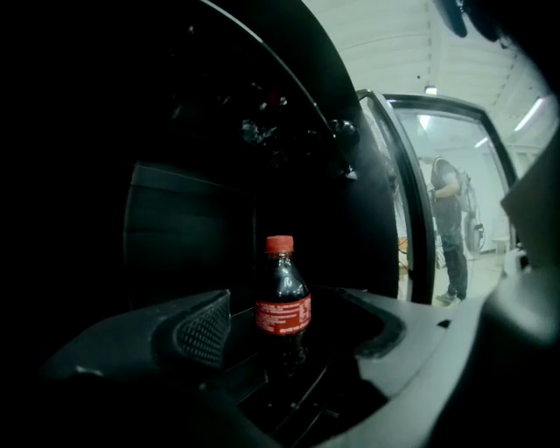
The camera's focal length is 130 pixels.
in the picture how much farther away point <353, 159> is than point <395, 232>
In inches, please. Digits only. 1.8
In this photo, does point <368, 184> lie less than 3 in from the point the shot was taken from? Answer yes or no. No.
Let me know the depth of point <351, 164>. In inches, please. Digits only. 8.5
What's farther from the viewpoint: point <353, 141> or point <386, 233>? point <353, 141>
